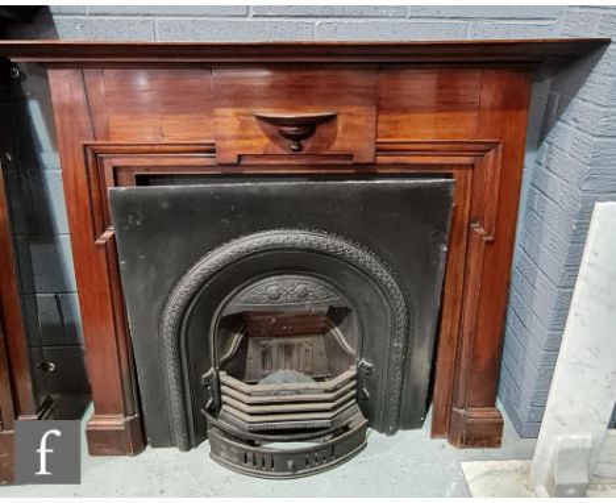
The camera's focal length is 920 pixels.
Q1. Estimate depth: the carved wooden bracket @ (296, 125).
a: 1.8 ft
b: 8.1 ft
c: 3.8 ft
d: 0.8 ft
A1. b: 8.1 ft

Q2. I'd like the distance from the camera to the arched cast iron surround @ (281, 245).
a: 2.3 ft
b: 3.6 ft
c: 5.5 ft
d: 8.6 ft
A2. d: 8.6 ft

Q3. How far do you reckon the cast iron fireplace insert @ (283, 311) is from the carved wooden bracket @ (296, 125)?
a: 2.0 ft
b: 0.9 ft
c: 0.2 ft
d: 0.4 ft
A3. a: 2.0 ft

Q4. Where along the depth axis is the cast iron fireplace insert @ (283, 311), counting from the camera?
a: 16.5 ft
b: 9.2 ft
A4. b: 9.2 ft

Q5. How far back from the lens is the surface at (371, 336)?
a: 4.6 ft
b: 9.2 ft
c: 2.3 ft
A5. b: 9.2 ft

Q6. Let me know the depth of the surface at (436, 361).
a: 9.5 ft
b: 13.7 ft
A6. a: 9.5 ft

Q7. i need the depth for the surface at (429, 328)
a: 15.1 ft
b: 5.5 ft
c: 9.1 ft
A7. c: 9.1 ft

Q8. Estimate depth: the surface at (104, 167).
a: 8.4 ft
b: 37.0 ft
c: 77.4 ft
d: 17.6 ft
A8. a: 8.4 ft

